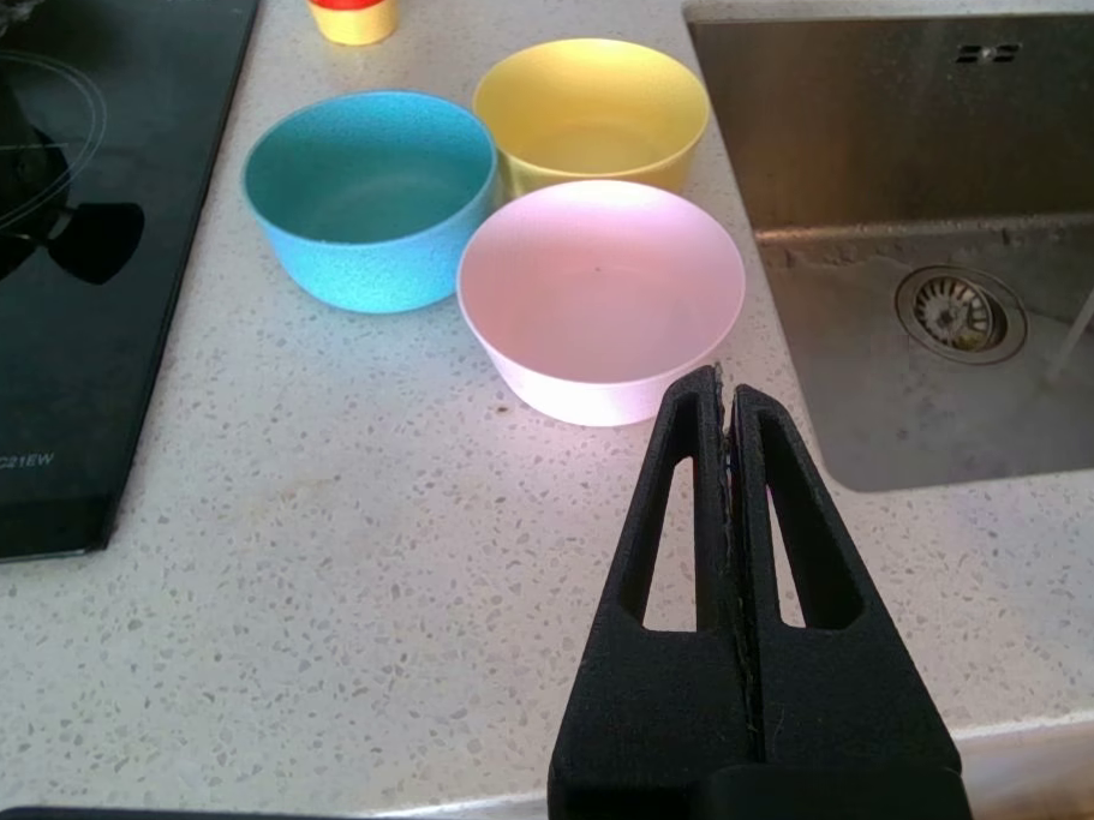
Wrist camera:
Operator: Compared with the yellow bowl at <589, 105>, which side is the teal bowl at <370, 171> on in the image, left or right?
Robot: Left.
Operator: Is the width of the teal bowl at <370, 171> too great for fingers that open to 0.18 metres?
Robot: No.
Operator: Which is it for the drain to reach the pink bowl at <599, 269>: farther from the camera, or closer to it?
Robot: Closer.
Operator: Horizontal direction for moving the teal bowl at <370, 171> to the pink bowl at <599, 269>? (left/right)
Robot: Right.
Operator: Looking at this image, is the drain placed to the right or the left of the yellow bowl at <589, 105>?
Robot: Right.
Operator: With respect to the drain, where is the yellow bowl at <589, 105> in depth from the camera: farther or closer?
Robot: Closer.
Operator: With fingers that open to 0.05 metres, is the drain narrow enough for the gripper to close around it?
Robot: No.
